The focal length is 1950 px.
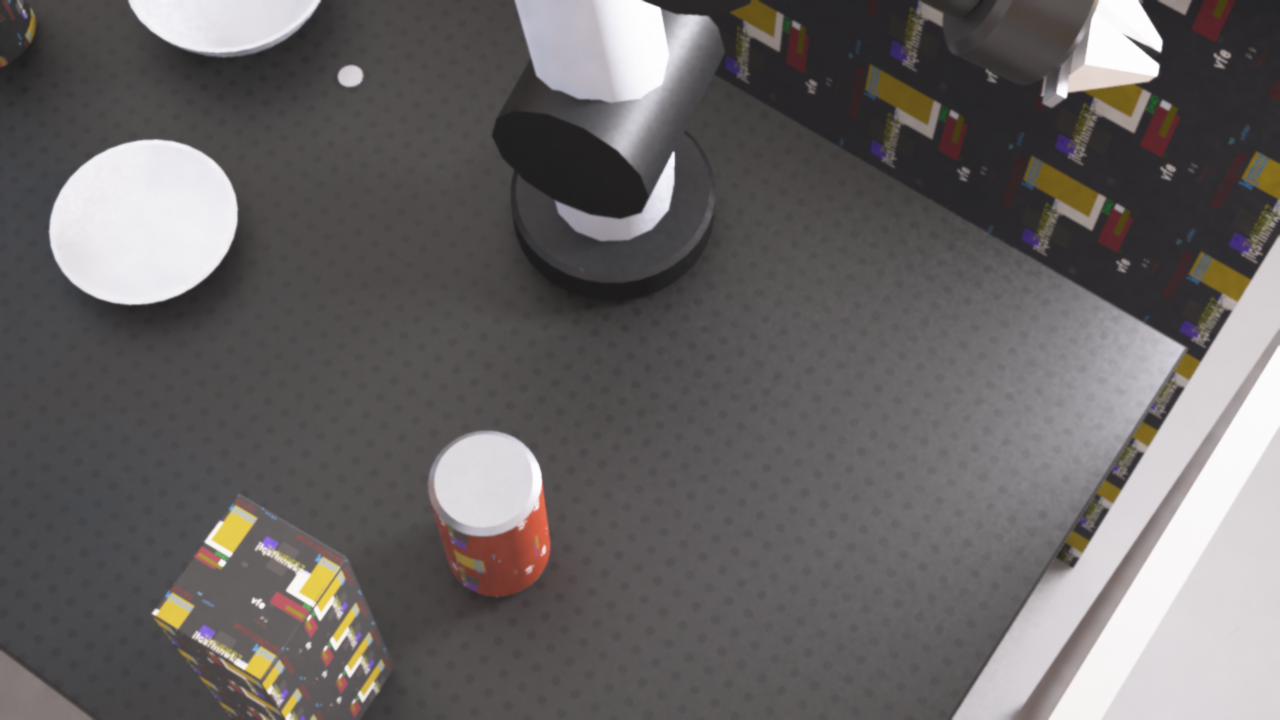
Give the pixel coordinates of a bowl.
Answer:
(143,222)

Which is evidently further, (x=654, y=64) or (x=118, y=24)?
(x=118, y=24)

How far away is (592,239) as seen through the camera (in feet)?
4.265

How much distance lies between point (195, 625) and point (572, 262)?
1.300 feet

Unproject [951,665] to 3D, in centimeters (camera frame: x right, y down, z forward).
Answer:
(19.4, 19.0, 121.3)

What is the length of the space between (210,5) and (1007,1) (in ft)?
2.357

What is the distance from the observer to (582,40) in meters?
1.096

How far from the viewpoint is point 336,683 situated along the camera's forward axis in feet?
3.664

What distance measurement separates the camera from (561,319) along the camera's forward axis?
1.314m

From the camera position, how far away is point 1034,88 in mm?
1480

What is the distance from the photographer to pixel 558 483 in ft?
4.150

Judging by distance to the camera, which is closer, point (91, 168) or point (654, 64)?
point (654, 64)

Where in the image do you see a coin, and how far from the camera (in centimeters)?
(350, 76), 139.3 centimeters

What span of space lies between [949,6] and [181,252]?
2.063 feet

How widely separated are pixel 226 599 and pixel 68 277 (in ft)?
1.235

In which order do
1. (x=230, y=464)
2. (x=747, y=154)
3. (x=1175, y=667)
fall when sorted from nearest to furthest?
(x=230, y=464)
(x=747, y=154)
(x=1175, y=667)

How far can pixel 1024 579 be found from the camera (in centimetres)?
123.6

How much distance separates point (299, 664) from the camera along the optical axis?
1.038 metres

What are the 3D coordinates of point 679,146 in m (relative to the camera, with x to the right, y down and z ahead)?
(0.027, -0.146, 1.330)
